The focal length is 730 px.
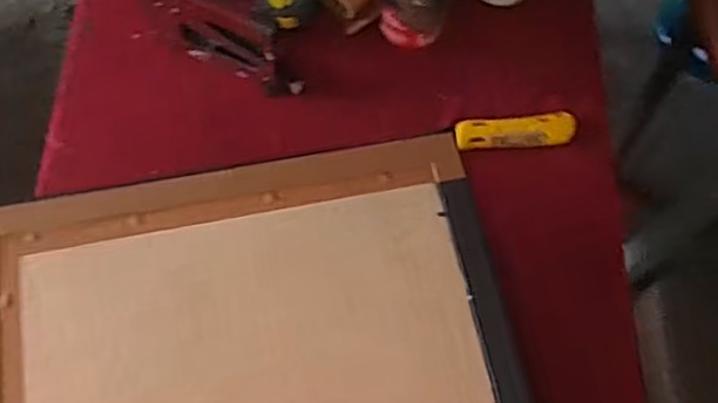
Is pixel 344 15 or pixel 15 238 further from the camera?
pixel 344 15

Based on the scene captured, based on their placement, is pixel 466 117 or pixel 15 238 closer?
pixel 15 238

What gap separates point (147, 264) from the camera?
2.125 feet

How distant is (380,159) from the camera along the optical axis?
2.284ft

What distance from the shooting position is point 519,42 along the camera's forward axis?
83.5cm

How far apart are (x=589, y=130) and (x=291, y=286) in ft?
1.206

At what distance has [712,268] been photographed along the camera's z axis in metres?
1.091

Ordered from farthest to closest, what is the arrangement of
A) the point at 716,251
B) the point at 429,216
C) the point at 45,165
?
the point at 716,251 → the point at 45,165 → the point at 429,216

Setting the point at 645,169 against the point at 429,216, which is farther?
the point at 645,169

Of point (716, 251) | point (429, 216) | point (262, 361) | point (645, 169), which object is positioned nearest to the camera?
point (262, 361)

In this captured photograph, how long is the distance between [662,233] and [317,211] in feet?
2.591

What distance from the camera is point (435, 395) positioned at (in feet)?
2.037

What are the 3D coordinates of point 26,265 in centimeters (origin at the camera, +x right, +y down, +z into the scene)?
(-29.0, 5.5, 63.4)

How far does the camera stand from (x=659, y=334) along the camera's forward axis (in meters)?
1.316

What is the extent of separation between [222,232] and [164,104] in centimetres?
22.3

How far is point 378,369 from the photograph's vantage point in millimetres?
630

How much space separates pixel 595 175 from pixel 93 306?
1.665 ft

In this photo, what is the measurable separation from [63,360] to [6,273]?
92mm

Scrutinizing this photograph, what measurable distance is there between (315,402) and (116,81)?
1.389 ft

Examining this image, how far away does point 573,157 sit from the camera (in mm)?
778

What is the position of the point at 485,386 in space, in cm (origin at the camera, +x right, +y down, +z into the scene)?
(10.6, 15.6, 63.0)

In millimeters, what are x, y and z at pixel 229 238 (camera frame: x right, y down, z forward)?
(-117, 33, 660)

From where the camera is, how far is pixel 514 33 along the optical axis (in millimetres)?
837
